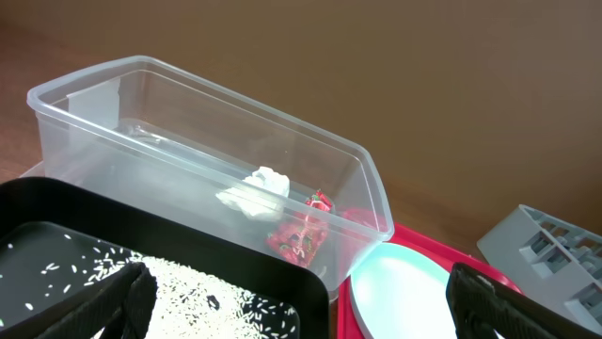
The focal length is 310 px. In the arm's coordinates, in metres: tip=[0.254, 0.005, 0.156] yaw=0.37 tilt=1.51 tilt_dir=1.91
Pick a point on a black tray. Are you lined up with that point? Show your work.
Black tray: at (49, 210)
Going straight down, the gripper lands: below the image
Error right in the image ~ -0.163 m
Error up in the image ~ 0.137 m
Image right, in the arm's axes = (cos(yaw), sin(yaw)) = (cos(0.37), sin(0.37)) = (0.932, 0.362)
Image up, in the arm's axes = (-sin(yaw), cos(yaw)) = (-0.362, 0.932)
Move = error right * image right + error up * image up = -0.163 * (0.932, 0.362) + 0.137 * (-0.362, 0.932) = (-0.202, 0.069) m
Goal = tip + move = (0.254, 0.005) + (-0.202, 0.069) = (0.052, 0.074) m
Distance to move = sqrt((-0.202)**2 + 0.069**2) = 0.213 m
Lined up (within 0.02 m)? 0.213 >= 0.02, so no
